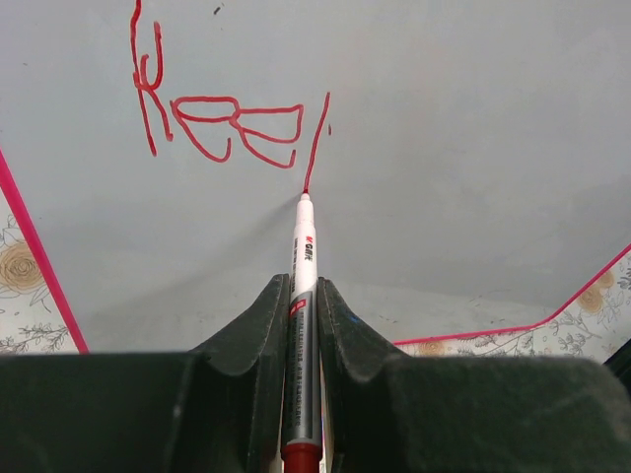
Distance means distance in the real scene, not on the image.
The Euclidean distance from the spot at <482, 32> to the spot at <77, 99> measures 0.154 meters.
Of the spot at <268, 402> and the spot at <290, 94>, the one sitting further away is the spot at <290, 94>.
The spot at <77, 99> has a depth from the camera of 0.136 meters.
